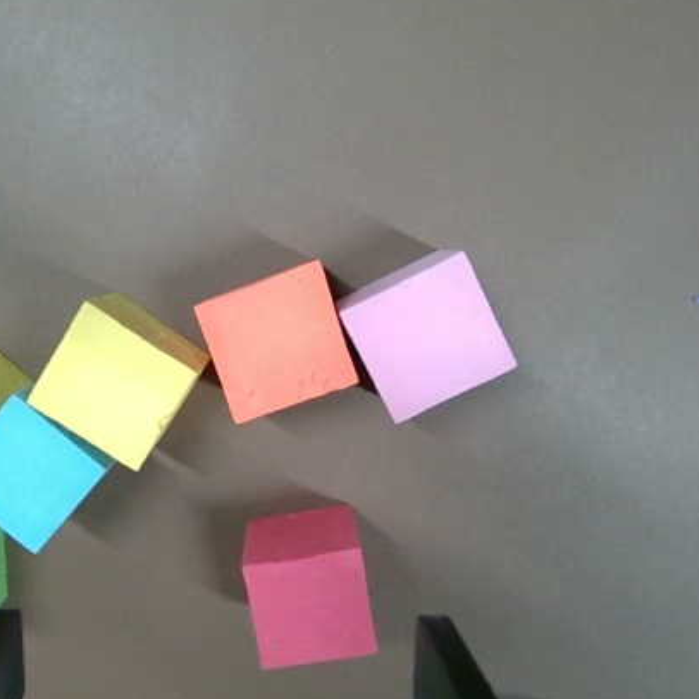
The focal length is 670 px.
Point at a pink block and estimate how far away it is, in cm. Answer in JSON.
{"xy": [303, 556], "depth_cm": 33.3}
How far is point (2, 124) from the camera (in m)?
0.353
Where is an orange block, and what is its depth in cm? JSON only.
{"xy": [274, 336], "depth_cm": 31.0}
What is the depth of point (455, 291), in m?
0.300
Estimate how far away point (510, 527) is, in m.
0.384
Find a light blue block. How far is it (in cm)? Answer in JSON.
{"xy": [28, 470], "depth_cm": 33.0}
